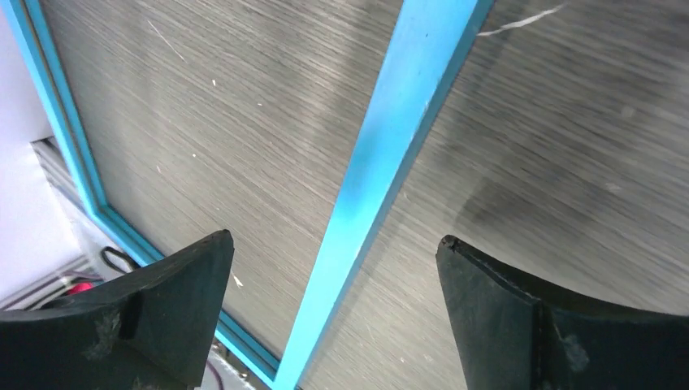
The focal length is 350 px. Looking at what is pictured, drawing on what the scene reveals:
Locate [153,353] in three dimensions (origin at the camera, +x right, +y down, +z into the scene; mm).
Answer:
(-47, 39, 88)

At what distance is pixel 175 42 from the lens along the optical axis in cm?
20.7

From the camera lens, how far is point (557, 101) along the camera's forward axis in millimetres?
110

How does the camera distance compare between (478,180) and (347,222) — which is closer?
(478,180)

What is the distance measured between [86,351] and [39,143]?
60.2 cm

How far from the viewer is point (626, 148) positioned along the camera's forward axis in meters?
0.106

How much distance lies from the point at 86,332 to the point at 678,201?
0.157m

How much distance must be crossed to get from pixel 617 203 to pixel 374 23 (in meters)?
0.105

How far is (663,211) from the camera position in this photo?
4.26 inches

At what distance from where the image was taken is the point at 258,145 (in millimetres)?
209

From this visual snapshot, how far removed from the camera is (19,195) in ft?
1.744

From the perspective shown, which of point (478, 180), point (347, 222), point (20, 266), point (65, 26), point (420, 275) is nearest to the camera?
point (478, 180)

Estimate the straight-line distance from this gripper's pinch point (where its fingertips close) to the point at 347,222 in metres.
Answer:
0.016

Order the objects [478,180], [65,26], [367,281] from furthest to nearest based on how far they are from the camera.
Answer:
[65,26]
[367,281]
[478,180]

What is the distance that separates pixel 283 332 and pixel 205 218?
12.5 cm

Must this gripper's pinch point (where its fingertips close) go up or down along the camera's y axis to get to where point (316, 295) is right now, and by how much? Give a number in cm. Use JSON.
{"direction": "down", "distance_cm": 4.0}

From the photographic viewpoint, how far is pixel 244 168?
0.752ft

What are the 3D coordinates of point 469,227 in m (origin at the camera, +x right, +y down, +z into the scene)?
(0.056, 0.012, 0.152)

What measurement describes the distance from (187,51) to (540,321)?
0.218 m

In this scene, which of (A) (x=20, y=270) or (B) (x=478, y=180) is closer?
(B) (x=478, y=180)

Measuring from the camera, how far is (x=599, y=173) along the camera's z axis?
0.113m

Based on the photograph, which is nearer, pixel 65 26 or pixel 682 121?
pixel 682 121

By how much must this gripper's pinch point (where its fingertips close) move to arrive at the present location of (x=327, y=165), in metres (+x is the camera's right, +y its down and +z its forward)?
(-0.004, -0.036, 0.034)

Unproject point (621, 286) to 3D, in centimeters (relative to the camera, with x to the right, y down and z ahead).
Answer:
(10.3, 3.2, 12.7)

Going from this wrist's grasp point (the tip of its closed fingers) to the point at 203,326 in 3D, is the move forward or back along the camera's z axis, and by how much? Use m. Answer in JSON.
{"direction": "back", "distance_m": 0.029}

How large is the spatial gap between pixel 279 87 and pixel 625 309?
0.159 meters

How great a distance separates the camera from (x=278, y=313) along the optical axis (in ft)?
1.006
